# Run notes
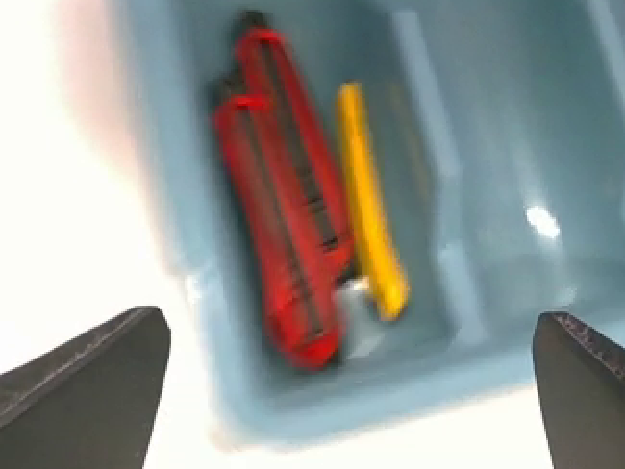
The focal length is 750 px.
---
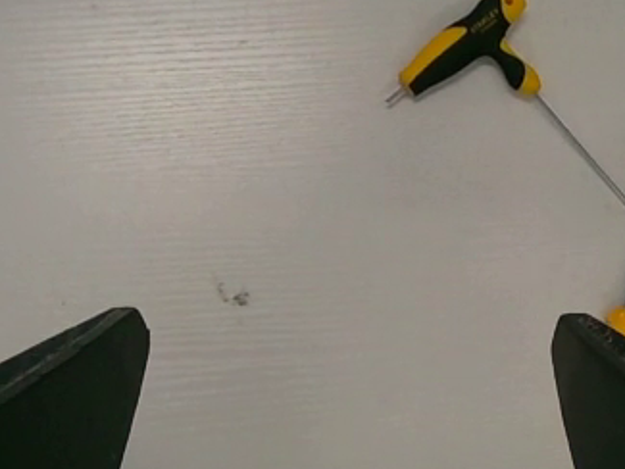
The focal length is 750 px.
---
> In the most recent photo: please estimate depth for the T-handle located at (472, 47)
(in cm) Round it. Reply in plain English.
37 centimeters.
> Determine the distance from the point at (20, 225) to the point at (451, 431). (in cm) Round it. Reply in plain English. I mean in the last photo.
They're about 23 centimeters apart.
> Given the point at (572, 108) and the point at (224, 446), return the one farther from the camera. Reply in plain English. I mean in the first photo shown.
That would be the point at (572, 108).
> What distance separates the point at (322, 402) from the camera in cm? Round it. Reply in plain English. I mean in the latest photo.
About 37 centimeters.
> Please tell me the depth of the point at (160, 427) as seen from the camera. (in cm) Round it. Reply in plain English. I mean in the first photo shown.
Roughly 38 centimeters from the viewpoint.
